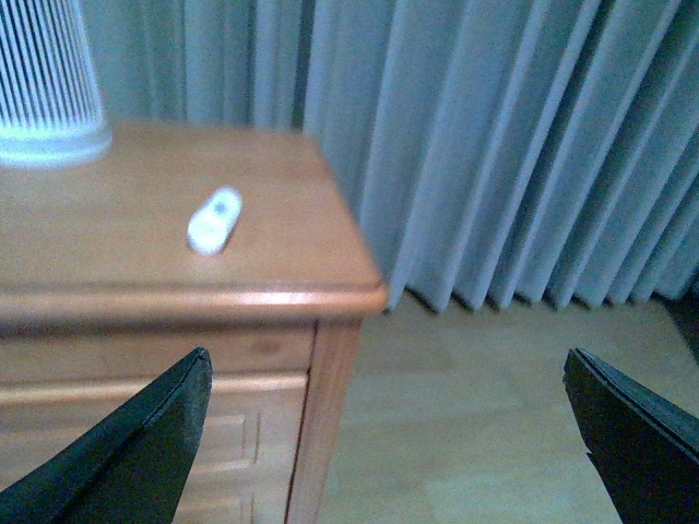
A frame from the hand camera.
**Question:** At what distance from the camera does the medicine bottle located at (213, 219) appear (inches)? A rough figure will do. Number only.
**Answer:** 13

**Question:** From point (496, 205), how far is the medicine bottle located at (213, 219) (inches)? A rough figure will do. Number only.
**Answer:** 32

**Question:** Which one is closer to the lens, point (4, 420) or point (496, 205), in this image?
**Answer:** point (4, 420)

**Question:** Find the depth of point (334, 206). In inches, please. A rough figure will do. Number only.
**Answer:** 18

**Question:** Between point (82, 44) and point (480, 497), which is at greater depth?
**Answer:** point (480, 497)

